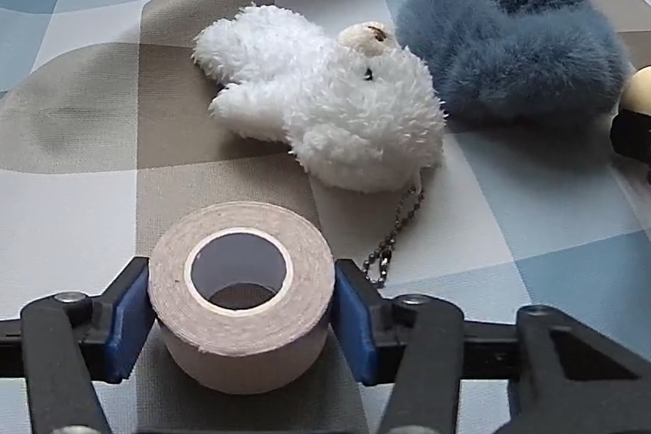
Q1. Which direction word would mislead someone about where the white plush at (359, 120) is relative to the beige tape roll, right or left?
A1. Left

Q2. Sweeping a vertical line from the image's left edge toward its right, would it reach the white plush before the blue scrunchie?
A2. Yes

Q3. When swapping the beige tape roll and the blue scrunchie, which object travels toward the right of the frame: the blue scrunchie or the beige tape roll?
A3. The beige tape roll

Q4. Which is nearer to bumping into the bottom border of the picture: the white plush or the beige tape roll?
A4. The beige tape roll

